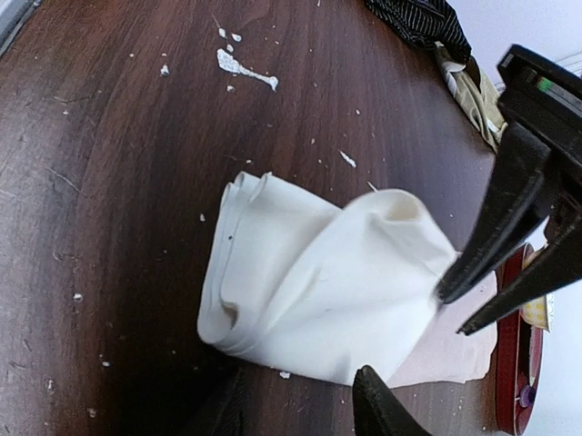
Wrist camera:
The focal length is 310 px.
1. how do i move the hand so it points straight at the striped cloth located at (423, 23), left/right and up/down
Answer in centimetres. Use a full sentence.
The horizontal and vertical correction to target the striped cloth is 12.5 cm to the right and 16.5 cm up.
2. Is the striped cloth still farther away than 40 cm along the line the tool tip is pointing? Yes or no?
no
